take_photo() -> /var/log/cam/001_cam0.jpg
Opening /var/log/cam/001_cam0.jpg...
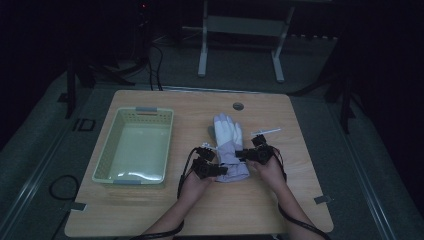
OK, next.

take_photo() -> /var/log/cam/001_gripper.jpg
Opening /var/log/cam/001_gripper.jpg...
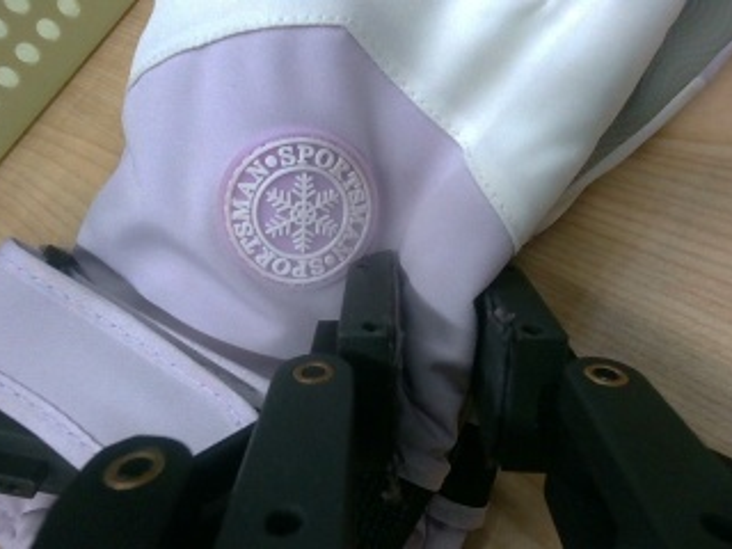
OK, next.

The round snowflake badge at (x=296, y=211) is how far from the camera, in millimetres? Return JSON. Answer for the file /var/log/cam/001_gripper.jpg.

{"result_mm": 92}

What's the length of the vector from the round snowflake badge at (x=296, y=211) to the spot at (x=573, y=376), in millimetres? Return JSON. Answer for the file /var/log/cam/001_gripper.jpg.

{"result_mm": 54}

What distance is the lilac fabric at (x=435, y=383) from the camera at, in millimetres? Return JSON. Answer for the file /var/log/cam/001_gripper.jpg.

{"result_mm": 93}

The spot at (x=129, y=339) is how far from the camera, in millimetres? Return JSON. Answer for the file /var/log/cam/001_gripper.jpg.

{"result_mm": 91}

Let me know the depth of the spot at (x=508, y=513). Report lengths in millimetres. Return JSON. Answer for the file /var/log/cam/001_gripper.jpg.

{"result_mm": 103}

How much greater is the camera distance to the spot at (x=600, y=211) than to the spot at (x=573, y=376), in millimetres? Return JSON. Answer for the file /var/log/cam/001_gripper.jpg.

{"result_mm": 60}

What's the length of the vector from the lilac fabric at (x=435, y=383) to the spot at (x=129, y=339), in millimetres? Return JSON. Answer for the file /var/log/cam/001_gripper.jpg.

{"result_mm": 57}

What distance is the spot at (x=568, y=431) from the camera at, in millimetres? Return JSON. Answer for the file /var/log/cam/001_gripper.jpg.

{"result_mm": 70}

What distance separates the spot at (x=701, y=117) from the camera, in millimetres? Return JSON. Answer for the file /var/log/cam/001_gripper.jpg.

{"result_mm": 129}

